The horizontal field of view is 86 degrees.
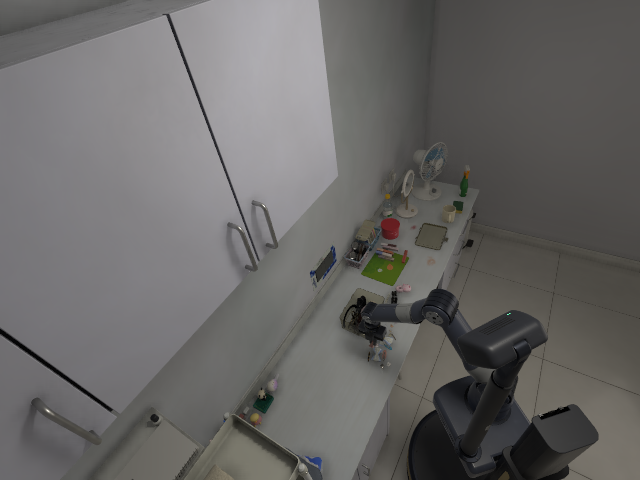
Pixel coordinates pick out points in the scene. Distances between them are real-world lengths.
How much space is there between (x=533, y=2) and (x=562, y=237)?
1.750 m

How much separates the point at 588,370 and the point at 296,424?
6.382ft

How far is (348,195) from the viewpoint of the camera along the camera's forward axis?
74.37 inches

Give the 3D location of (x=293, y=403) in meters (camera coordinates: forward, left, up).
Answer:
(1.520, 0.118, -0.726)

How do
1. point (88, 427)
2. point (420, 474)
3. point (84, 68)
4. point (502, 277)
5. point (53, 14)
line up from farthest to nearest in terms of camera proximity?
point (502, 277)
point (420, 474)
point (53, 14)
point (88, 427)
point (84, 68)

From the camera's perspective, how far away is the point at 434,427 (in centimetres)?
182.8

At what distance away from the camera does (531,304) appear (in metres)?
2.570

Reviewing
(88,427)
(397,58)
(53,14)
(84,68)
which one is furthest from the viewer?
(397,58)

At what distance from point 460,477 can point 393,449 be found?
17.06 inches

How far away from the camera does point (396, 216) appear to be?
92.31 inches

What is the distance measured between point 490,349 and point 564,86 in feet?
7.256

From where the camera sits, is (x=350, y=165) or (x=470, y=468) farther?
(x=350, y=165)

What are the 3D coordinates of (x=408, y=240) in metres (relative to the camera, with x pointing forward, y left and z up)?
(2.162, -0.559, -0.003)

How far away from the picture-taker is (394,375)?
1551 mm

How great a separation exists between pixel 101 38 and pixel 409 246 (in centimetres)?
190.9

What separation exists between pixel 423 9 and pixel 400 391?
240.0 cm

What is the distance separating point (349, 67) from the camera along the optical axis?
1531mm

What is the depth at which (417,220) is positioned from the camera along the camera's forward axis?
7.503 feet

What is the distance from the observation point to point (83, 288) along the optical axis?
49.2 cm

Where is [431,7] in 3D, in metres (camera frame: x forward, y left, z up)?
(2.190, -0.713, 1.487)

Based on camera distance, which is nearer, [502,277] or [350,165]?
[350,165]

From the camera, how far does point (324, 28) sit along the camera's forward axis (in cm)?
129.8
